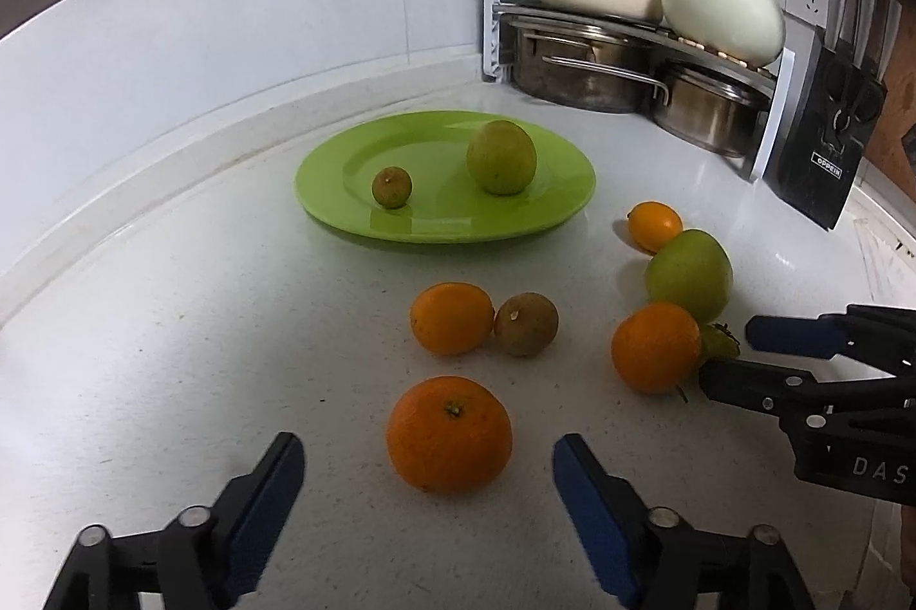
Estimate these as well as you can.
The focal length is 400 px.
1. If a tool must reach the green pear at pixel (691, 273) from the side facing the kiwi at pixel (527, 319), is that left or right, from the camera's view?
Left.
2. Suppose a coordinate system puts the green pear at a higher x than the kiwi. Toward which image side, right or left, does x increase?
Right.
